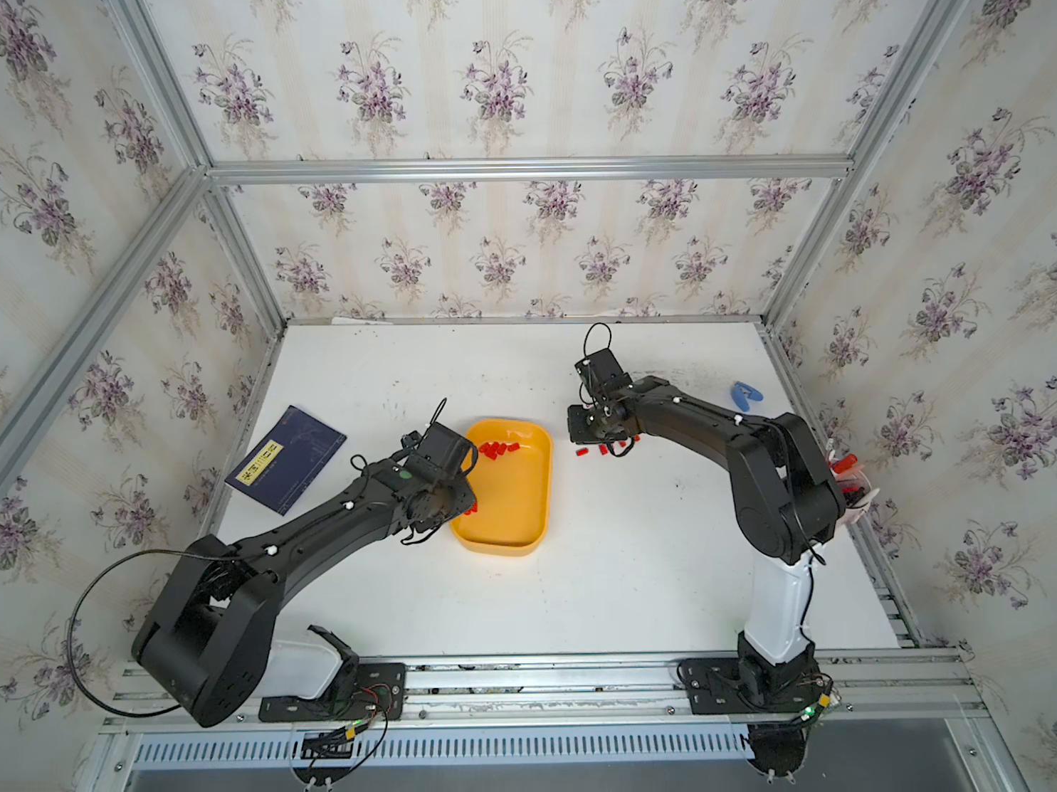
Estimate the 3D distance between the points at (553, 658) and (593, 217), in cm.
81.6
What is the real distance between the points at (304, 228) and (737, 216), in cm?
89.4
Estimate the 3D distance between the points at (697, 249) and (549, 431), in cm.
53.4
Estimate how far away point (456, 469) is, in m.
0.712
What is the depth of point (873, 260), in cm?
96.5
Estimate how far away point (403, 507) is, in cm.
59.7
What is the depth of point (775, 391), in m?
1.112
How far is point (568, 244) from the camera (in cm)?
112.5
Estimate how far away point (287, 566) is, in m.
0.459
